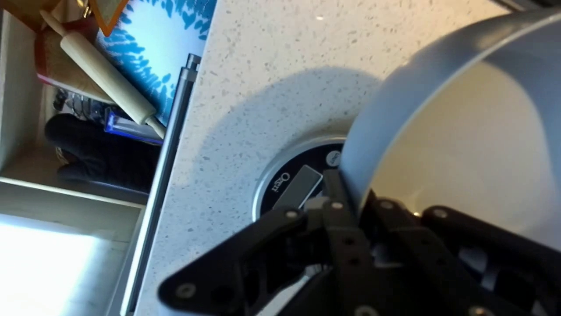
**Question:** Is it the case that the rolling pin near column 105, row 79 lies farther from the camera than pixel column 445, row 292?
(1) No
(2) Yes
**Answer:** (2)

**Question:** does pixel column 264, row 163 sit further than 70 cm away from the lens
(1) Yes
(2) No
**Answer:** (2)

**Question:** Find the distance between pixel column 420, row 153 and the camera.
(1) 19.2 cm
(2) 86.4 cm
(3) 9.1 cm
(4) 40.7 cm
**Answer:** (1)

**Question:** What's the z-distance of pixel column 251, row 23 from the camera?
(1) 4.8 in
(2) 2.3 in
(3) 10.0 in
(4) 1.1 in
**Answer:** (3)

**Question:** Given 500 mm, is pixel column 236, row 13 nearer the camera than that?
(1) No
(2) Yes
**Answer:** (2)

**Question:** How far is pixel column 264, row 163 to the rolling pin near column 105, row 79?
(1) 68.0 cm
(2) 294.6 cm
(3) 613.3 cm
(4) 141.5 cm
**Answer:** (1)

